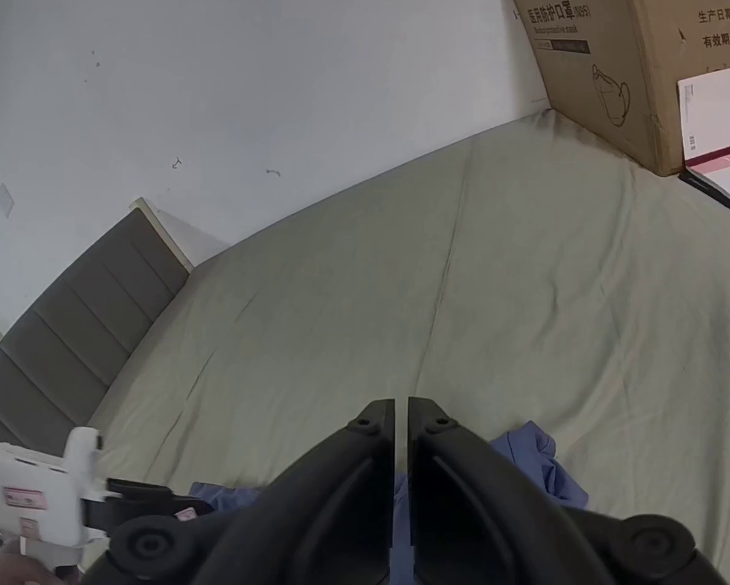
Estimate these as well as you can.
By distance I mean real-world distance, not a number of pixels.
Input: What distance separates pixel (166, 279) from pixel (685, 310)? Round it.
Output: around 151 cm
Input: Pixel (155, 452) is how far from pixel (522, 142)? Round it.
Output: around 105 cm
Input: How far off is pixel (153, 180) from whoever took this picture? Round it.
Output: around 119 cm
Input: Is pixel (685, 310) at a shallower depth than pixel (238, 194)? Answer yes or no.
Output: yes
Input: Report the depth difference of pixel (166, 279) with respect to pixel (456, 257). Round it.
Output: around 73 cm
Input: What's the depth of pixel (522, 142) in this frame? Round it.
Output: around 75 cm
Input: What's the depth to pixel (155, 452)? Round it.
Output: around 53 cm
